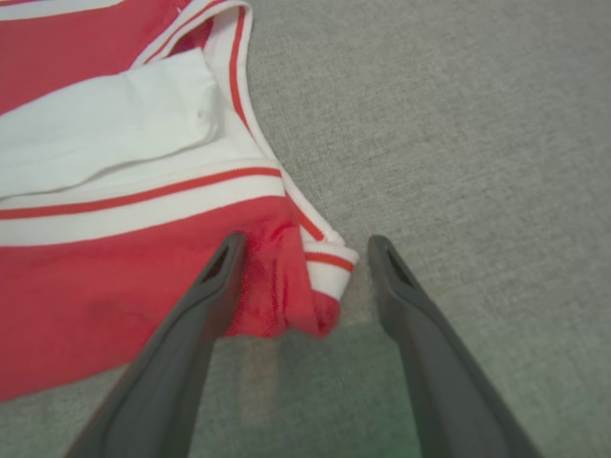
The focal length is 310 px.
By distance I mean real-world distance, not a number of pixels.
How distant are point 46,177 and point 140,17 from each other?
104 millimetres

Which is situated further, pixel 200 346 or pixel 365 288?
pixel 365 288

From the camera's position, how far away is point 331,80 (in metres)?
0.133

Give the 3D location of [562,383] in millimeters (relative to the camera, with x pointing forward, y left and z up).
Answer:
(89, -76, -46)

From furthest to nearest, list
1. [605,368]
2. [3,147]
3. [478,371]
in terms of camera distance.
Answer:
1. [3,147]
2. [605,368]
3. [478,371]

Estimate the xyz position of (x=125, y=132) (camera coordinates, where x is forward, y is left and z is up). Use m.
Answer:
(0.116, 0.067, 0.036)

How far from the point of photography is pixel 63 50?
158 mm

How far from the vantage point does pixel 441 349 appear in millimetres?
67

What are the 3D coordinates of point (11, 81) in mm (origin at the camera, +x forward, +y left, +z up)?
(154, 151, 76)

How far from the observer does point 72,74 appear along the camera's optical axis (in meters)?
0.150

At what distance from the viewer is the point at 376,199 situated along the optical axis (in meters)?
0.112

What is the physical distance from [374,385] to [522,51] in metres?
0.150

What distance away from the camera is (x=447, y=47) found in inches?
5.30

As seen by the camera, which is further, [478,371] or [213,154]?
[213,154]

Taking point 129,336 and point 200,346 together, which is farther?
point 129,336

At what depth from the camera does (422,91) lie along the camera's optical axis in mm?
127

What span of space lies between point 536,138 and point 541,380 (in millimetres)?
85

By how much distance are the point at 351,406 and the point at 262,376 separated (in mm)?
28

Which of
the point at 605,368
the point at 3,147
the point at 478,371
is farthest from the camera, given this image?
the point at 3,147

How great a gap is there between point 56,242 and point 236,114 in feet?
0.265

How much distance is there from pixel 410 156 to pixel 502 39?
78 millimetres

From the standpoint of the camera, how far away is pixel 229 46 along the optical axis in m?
0.146

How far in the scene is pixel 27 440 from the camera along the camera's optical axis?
0.097 m
